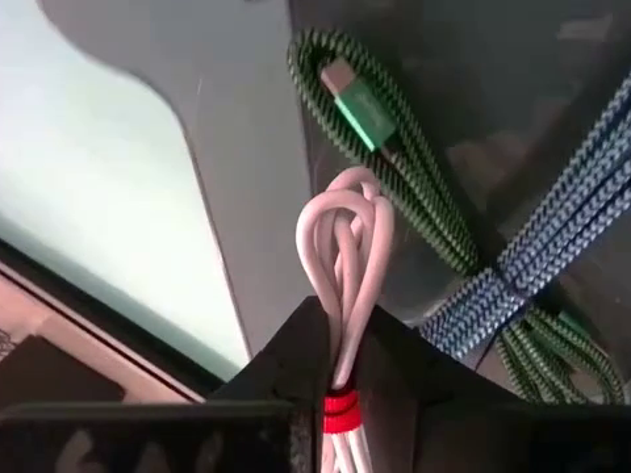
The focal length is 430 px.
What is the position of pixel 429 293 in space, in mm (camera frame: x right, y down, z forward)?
(44, 23, 169)

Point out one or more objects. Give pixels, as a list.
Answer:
- white cable (345, 263)

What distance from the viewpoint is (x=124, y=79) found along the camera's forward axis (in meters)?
0.155

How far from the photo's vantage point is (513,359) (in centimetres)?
15.0

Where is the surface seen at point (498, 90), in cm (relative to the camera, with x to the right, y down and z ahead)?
(5.1, -4.1, 12.0)

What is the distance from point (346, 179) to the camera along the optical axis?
10.1 cm

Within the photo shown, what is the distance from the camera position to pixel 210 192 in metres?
0.173

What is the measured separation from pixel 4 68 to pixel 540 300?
0.745ft

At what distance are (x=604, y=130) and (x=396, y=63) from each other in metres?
0.056

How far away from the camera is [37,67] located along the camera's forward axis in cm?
16.4

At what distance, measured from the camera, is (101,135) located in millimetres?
174

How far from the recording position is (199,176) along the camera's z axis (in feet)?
0.559

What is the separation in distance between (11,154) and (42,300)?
0.087m

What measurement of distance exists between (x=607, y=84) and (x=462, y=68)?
3.6cm

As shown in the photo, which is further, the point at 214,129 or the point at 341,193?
the point at 214,129

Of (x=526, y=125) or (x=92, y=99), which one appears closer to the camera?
(x=526, y=125)

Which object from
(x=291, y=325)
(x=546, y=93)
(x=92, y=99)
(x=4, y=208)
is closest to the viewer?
(x=291, y=325)

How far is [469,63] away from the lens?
0.119 m
